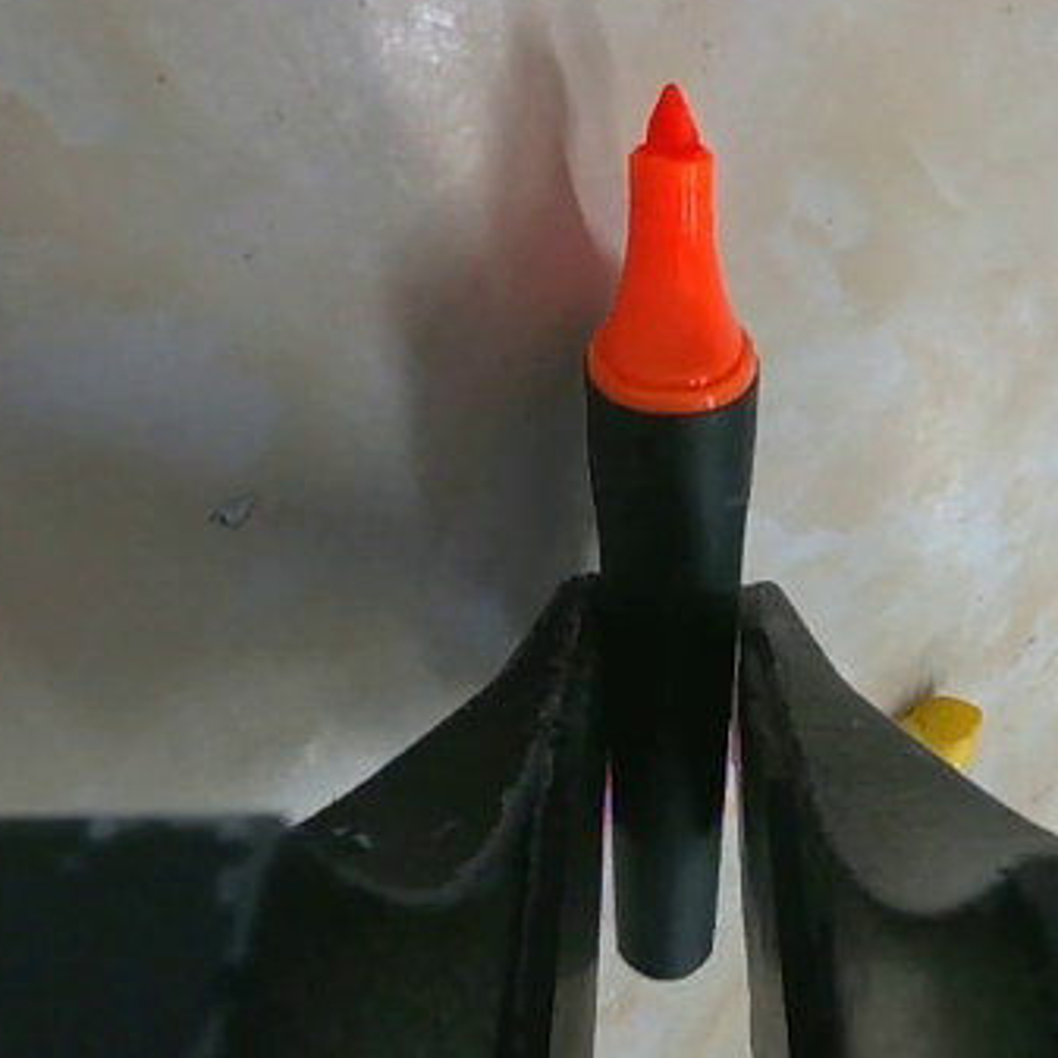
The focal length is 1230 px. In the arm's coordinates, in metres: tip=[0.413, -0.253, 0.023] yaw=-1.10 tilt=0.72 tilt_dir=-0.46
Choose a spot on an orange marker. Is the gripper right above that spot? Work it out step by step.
Orange marker: pixel (676, 535)
Going straight down, the gripper lands at: (637, 580)
Error right in the picture ≈ -0.013 m (measured parallel to the ground, though from here the point appears right of the landing spot)
Error up in the picture ≈ 0.026 m
Picture right, in the arm's axes = (cos(yaw), sin(yaw)) = (cos(-1.10), sin(-1.10)) = (0.454, -0.891)
Picture up, in the arm's axes = (-sin(yaw), cos(yaw)) = (0.891, 0.454)
Move = error right * picture right + error up * picture up = -0.013 * (0.454, -0.891) + 0.026 * (0.891, 0.454) = (0.017, 0.023) m
Goal = tip + move = (0.413, -0.253) + (0.017, 0.023) = (0.430, -0.230) m
Length of the move = sqrt(0.017^2 + 0.023^2) = 0.029 m
Lined up (within 0.02 m)? 0.029 >= 0.02, so no
